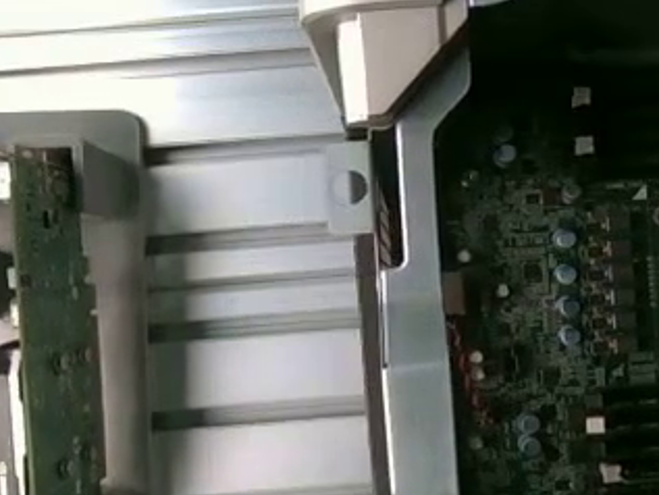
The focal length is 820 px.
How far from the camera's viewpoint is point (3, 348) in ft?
1.015

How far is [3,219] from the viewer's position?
38.7 centimetres

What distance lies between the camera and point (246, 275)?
1.240ft

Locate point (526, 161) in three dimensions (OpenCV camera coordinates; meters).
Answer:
(0.084, -0.037, 0.346)

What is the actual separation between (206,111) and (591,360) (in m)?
0.204

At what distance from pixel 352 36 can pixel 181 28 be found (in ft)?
0.641

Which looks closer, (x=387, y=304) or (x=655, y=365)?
(x=387, y=304)

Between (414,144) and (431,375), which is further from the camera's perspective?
(414,144)

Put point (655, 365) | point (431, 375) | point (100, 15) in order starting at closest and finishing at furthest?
point (431, 375) < point (655, 365) < point (100, 15)

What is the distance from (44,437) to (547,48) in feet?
0.786

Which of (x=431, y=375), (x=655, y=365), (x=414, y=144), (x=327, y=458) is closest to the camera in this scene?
(x=431, y=375)

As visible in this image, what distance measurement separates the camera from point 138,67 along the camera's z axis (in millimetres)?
391

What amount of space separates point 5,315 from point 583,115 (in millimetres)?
267

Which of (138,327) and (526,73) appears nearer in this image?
(526,73)

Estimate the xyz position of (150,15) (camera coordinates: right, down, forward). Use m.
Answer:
(-0.079, -0.103, 0.392)

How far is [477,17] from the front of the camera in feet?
0.700

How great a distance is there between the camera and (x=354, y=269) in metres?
0.372

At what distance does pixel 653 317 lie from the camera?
0.336m

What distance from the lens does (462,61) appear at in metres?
0.219

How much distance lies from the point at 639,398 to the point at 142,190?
0.779 feet

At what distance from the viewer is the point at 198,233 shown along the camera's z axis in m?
0.382

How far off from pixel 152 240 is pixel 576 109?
0.195 meters

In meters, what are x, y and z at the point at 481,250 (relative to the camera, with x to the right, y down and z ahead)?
(0.065, 0.001, 0.347)
